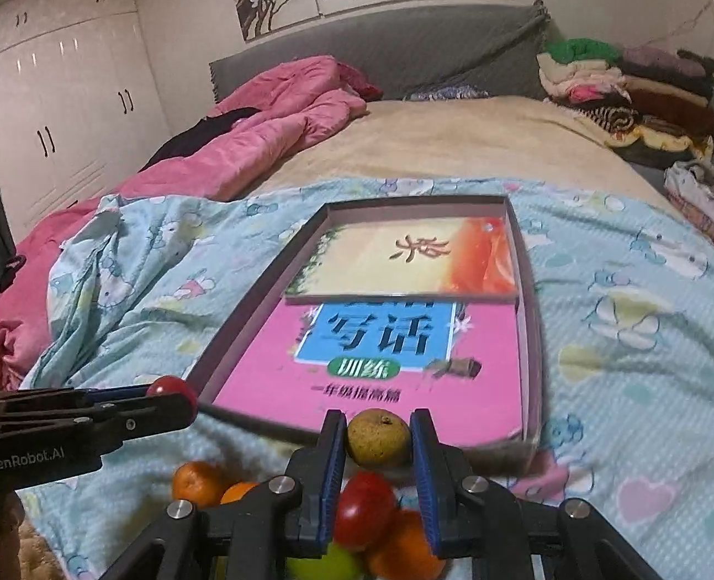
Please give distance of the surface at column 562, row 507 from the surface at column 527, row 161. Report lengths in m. They're about 0.643 meters apart.
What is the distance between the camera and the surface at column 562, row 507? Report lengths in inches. The depth is 2.2 inches.
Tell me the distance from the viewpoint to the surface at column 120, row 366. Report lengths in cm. Approximately 30.1 centimeters.
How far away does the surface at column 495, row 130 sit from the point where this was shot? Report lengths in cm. The camera is 76.5 centimeters from the surface at column 495, row 130.
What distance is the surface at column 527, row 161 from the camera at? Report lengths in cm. The surface at column 527, row 161 sits about 55.4 centimeters away.
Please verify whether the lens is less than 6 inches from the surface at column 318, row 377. no
